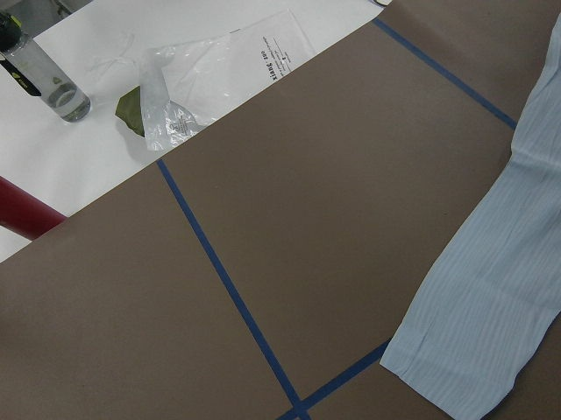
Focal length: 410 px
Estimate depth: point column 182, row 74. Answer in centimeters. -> 78.4 centimeters.
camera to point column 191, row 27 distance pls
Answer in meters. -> 0.894 meters.
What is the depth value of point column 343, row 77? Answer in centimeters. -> 59.9 centimeters.
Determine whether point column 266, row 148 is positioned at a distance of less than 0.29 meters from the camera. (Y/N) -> N.
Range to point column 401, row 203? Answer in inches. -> 19.3 inches.
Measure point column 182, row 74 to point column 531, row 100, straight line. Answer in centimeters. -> 58.7 centimeters.
